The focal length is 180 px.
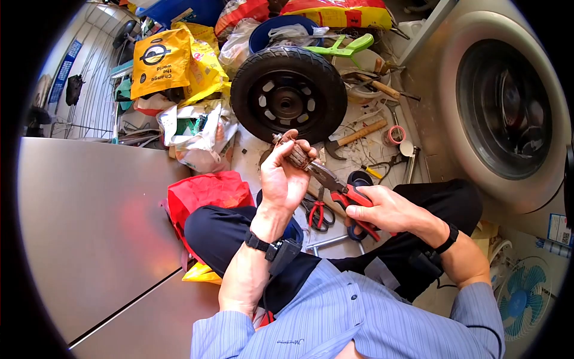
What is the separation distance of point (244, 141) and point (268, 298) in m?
0.641

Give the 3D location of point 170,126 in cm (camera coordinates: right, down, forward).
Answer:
(-49.8, -23.0, 55.7)

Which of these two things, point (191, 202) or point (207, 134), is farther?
point (207, 134)

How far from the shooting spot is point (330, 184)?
1.014ft

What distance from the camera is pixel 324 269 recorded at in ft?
1.286

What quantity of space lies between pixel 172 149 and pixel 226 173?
25.6 cm

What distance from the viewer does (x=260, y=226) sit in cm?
31.3

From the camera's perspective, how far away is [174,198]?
1.476ft

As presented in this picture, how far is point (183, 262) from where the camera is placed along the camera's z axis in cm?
54.1

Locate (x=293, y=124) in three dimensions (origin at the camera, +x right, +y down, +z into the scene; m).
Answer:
(-0.023, -0.233, 0.677)

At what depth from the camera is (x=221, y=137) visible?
63.1 centimetres

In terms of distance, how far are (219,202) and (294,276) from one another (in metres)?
0.354

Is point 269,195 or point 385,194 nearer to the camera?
point 385,194

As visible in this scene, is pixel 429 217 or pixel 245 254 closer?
pixel 429 217

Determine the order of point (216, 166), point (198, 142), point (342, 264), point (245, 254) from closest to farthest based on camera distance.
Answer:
1. point (245, 254)
2. point (342, 264)
3. point (198, 142)
4. point (216, 166)

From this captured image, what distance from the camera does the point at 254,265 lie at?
0.305 meters

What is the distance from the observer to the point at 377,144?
2.402ft

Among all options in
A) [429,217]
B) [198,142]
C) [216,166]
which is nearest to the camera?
[429,217]

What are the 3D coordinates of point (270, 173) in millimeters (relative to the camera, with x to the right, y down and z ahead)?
(-46, -19, 289)

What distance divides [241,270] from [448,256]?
15.12 inches

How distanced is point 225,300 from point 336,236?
0.564 metres

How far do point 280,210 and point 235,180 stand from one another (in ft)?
1.539

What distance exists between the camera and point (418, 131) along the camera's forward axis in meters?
0.600
